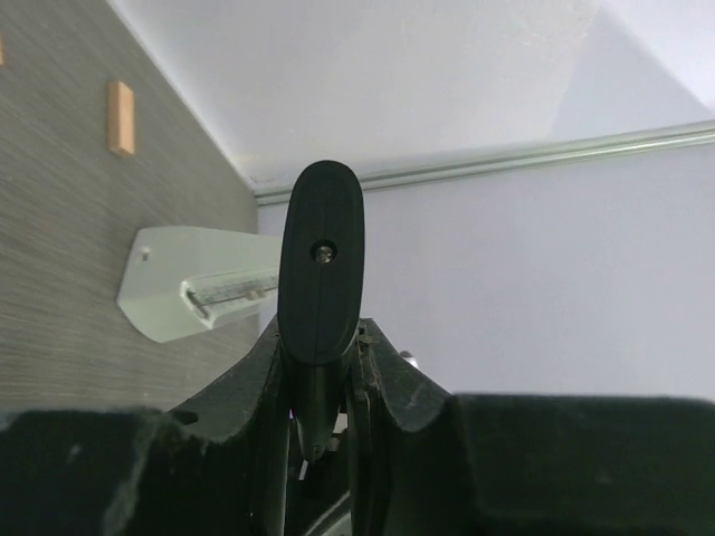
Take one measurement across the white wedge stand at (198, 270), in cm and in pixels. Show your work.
Real span ≈ 11.4 cm
Edge pixels: (193, 333), (203, 228)
Span in pixels = √((203 - 193)² + (333 - 228)²) = 105 px
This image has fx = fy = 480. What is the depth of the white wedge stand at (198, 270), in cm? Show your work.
Depth = focal length · real span / span in pixels = 480 · 11.4 / 105 = 52.1 cm
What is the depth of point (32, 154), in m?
0.390
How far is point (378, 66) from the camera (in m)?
0.707
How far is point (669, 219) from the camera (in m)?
0.879
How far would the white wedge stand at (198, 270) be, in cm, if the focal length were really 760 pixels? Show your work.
Depth = focal length · real span / span in pixels = 760 · 11.4 / 105 = 82.5 cm
